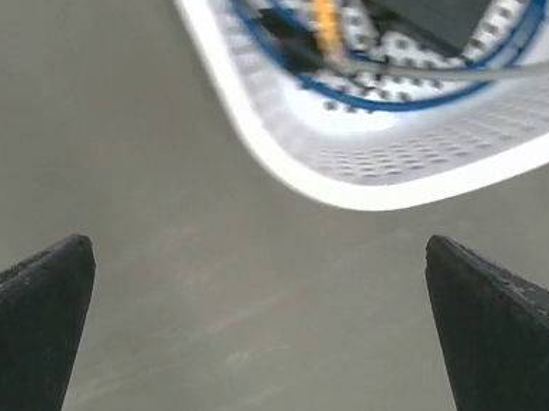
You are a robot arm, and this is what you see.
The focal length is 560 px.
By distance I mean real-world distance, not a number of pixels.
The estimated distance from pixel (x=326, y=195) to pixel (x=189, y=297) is 14.1 cm.
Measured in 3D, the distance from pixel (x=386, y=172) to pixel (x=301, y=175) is 4.9 cm.
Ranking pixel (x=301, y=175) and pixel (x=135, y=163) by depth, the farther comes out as pixel (x=135, y=163).
